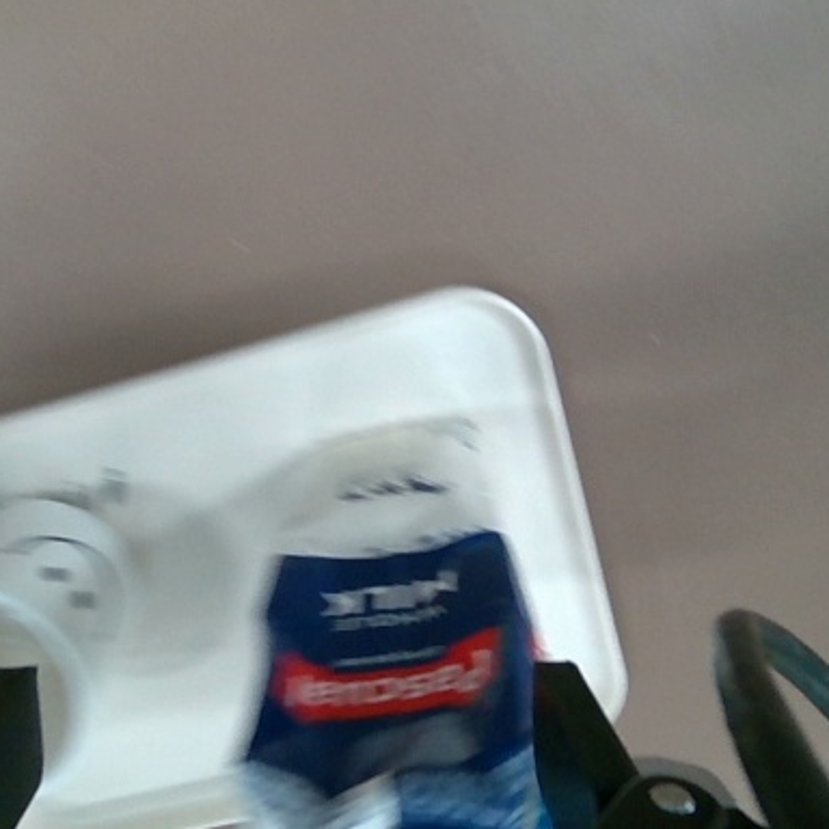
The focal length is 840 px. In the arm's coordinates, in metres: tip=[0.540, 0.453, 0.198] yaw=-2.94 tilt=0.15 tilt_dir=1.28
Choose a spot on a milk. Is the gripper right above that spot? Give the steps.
Milk: at (389, 704)
Spot straight below the gripper: (345, 398)
Offset right in the image ~ 0.020 m
Offset up in the image ~ -0.032 m
Image right, in the arm's axes = (cos(yaw), sin(yaw)) = (cos(-2.94), sin(-2.94)) = (-0.980, -0.200)
Image up, in the arm's axes = (-sin(yaw), cos(yaw)) = (0.200, -0.980)
Move = offset right * image right + offset up * image up = 0.020 * (-0.980, -0.200) + (-0.032) * (0.200, -0.980) = (-0.026, 0.027) m
Target = tip + move = (0.540, 0.453) + (-0.026, 0.027) = (0.514, 0.480) m
Length of the move = sqrt((-0.026)**2 + 0.027**2) = 0.037 m
Lined up (within 0.02 m)? 0.037 >= 0.02, so no
